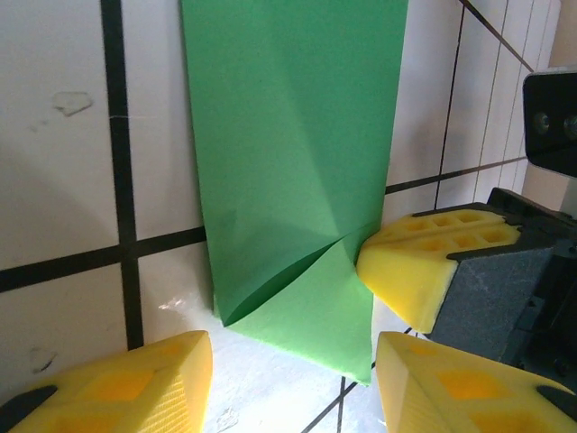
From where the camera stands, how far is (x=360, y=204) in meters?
0.149

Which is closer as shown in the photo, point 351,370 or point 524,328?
point 524,328

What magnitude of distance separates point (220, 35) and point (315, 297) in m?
0.093

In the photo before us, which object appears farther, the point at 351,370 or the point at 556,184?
the point at 556,184

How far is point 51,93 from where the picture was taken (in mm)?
60

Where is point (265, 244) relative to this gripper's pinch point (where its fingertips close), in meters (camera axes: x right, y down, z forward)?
(-0.008, -0.026, 0.015)

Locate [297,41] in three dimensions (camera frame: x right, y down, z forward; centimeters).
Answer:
(0.3, -5.1, 10.3)

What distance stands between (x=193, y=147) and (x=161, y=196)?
0.045 ft

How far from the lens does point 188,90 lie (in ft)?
0.263

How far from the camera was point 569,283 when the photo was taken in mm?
137

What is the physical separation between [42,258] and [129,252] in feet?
0.053

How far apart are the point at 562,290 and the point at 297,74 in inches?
5.16

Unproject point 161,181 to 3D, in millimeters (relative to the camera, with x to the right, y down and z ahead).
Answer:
(-28, -8, 80)

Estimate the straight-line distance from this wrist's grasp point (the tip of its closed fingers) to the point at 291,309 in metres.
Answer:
0.031

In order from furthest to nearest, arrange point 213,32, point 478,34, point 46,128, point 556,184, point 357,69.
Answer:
1. point 556,184
2. point 478,34
3. point 357,69
4. point 213,32
5. point 46,128

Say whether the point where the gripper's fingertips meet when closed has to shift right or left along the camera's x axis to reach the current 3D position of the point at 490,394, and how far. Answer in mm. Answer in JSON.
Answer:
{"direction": "right", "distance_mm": 37}

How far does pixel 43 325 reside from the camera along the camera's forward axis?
6.7cm

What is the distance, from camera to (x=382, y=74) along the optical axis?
0.142 metres

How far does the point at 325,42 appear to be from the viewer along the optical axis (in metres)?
0.112

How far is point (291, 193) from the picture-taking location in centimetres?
11.4

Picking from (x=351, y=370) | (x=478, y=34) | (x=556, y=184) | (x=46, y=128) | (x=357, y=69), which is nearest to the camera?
(x=46, y=128)

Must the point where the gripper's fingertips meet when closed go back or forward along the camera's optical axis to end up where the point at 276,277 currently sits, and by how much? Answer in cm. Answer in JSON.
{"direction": "forward", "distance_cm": 2.2}

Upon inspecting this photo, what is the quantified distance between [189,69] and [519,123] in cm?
44.4

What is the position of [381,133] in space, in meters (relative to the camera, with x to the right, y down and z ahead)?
(0.040, -0.036, 0.150)

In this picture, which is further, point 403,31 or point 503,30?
point 503,30

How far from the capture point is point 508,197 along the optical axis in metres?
0.183
